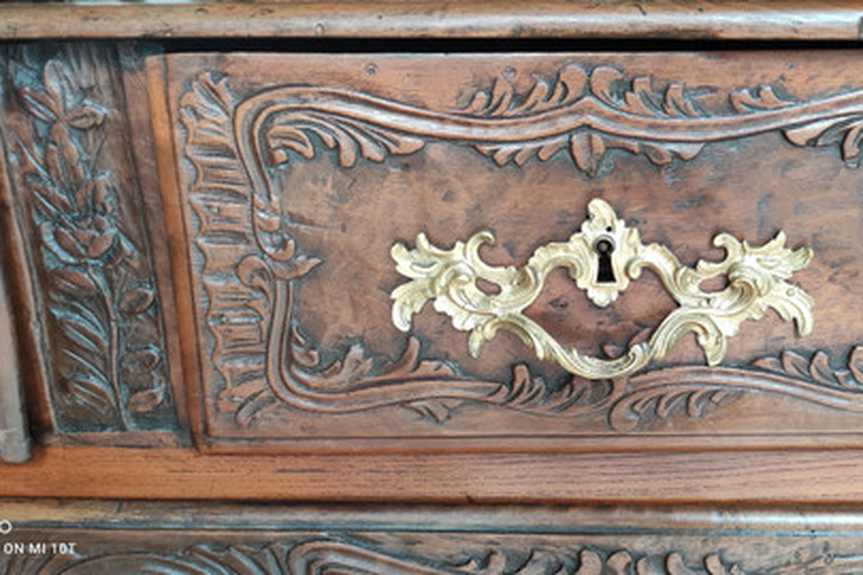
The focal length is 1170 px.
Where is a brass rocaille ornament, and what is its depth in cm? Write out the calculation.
Pixel: (604, 288)
Edges: (399, 288), (808, 297)
Apparent size = √((808 − 399)² + (297 − 288)²) = 409 px
Physical size ≈ 19.5 cm
Depth = focal length × physical size ÷ apparent size = 1170 × 19.5 ÷ 409 = 55.8 cm
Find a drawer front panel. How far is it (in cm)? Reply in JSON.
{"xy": [578, 152], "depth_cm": 54.0}
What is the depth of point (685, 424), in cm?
58.9
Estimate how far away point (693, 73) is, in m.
0.531
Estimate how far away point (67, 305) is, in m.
0.570
